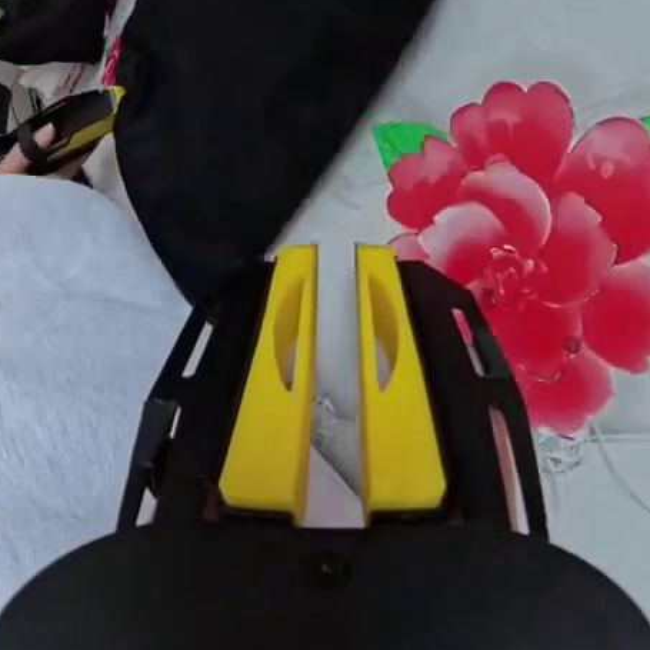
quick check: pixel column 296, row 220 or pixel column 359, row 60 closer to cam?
Pixel column 359, row 60
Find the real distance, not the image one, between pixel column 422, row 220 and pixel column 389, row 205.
About 1.8 centimetres
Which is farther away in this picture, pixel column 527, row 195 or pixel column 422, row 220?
Pixel column 422, row 220
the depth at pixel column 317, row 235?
About 20.4 centimetres
